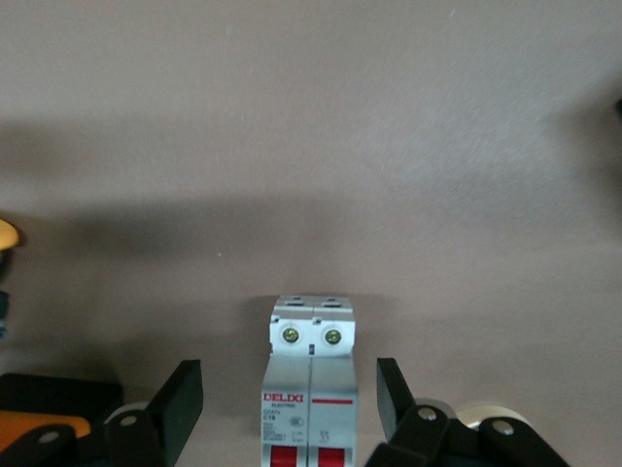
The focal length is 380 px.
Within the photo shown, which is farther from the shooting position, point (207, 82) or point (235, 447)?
point (235, 447)

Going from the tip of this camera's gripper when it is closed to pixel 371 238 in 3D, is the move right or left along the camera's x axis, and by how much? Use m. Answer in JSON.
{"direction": "right", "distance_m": 0.041}

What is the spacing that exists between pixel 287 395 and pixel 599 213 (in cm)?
17.6

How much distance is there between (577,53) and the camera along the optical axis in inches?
6.99

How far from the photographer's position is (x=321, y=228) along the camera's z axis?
19.3cm

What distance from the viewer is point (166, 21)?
18.1cm

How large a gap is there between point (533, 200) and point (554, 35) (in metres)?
0.078

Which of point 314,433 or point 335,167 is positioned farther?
point 335,167

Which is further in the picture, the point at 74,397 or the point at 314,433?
the point at 74,397

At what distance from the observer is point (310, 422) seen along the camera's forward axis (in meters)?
0.138

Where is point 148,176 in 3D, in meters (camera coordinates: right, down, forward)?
(-0.085, -0.030, 0.192)

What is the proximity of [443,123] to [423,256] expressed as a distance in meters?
0.067

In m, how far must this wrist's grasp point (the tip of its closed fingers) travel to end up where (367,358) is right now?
0.055

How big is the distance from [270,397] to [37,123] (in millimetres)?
179

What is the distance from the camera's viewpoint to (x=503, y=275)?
0.634 ft

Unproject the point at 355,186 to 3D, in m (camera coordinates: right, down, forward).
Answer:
(0.021, -0.024, 0.189)

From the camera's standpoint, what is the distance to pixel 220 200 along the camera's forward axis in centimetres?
19.2

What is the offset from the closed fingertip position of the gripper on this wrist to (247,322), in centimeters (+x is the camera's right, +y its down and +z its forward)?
(-2.4, -1.3, 3.7)

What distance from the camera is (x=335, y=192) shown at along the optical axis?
19.0cm

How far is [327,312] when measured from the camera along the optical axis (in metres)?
0.169

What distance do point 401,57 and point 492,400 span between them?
7.27 inches

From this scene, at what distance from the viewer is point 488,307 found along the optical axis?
196 millimetres

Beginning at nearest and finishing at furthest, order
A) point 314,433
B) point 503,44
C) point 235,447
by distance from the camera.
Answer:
point 314,433 < point 503,44 < point 235,447

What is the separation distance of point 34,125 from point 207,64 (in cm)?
9.5

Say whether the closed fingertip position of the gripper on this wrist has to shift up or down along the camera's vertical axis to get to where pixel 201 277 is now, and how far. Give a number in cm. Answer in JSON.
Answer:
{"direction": "up", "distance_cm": 3.7}

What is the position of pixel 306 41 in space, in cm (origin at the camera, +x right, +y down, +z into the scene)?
(-0.3, -9.3, 18.1)

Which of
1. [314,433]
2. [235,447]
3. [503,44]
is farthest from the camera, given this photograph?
[235,447]
